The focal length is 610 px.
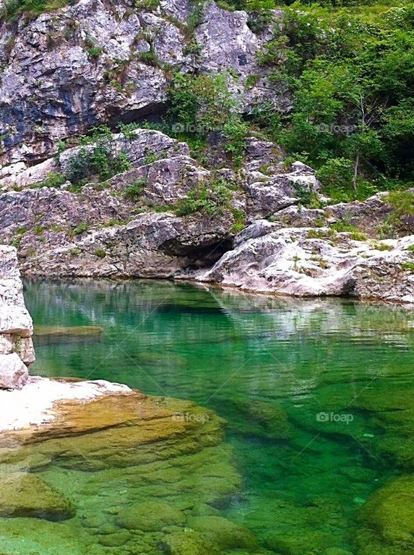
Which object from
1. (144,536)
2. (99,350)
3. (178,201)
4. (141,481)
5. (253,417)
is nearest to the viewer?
(144,536)

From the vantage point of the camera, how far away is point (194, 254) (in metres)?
32.3

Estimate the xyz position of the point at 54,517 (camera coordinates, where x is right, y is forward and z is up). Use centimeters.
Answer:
(-152, 622, -237)

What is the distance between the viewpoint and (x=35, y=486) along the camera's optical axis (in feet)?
22.6

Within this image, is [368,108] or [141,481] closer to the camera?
[141,481]

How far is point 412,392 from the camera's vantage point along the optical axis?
11282 millimetres

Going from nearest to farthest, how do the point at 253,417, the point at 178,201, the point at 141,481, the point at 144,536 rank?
the point at 144,536 < the point at 141,481 < the point at 253,417 < the point at 178,201

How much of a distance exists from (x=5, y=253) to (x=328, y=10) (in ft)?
109

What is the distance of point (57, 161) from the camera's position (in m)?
35.6

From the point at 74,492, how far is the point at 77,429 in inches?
79.1

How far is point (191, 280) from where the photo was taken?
3013 cm

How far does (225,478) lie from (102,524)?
1807 mm

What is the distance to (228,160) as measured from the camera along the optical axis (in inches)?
1375

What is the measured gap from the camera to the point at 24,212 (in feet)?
111

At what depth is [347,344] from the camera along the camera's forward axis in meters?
15.4

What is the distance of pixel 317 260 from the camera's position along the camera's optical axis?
25.5m

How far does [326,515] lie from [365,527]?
16.8 inches

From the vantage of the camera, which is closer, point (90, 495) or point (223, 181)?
point (90, 495)

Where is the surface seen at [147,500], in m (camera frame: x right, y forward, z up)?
(-0.64, 6.68, -2.35)

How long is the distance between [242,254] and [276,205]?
4744 millimetres

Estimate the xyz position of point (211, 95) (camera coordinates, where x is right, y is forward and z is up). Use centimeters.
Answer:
(26, 3624, 1093)

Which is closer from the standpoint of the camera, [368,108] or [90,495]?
[90,495]

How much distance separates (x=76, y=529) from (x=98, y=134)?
32431 mm
